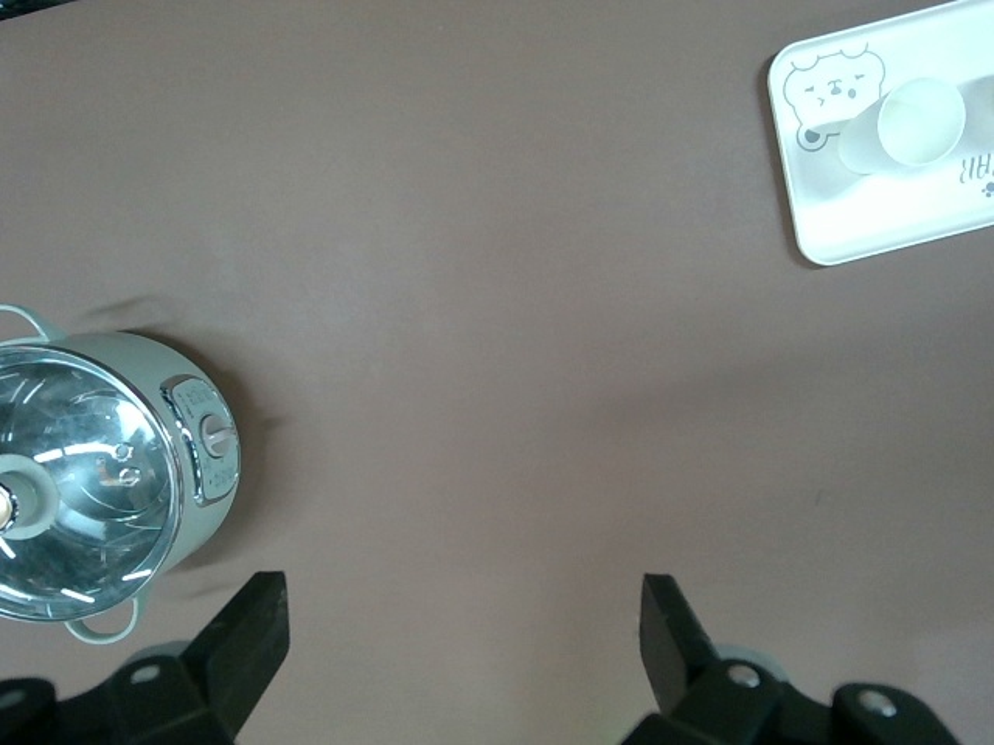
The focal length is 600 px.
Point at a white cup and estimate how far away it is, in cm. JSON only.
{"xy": [912, 128], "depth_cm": 53.1}
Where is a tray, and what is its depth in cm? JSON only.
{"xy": [850, 216], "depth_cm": 61.3}
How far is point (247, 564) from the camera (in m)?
0.66
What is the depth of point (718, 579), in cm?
66.2
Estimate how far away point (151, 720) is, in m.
0.09
